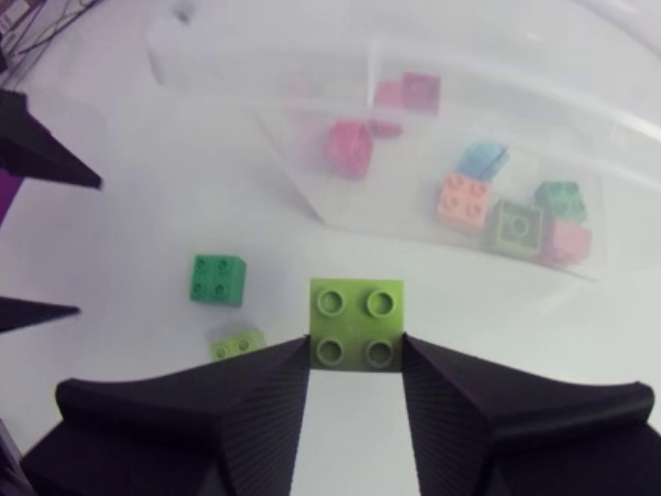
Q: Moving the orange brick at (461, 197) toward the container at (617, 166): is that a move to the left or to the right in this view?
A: right
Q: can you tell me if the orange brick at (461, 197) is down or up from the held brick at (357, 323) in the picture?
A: up
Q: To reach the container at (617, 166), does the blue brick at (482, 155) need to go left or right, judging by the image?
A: right
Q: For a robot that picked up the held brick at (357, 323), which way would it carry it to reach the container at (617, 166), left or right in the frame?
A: right
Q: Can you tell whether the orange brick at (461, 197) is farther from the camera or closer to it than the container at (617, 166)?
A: farther
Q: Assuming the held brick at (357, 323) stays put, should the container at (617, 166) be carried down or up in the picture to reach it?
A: down
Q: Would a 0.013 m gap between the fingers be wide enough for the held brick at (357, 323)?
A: no
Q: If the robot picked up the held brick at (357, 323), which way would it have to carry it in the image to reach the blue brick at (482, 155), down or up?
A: up
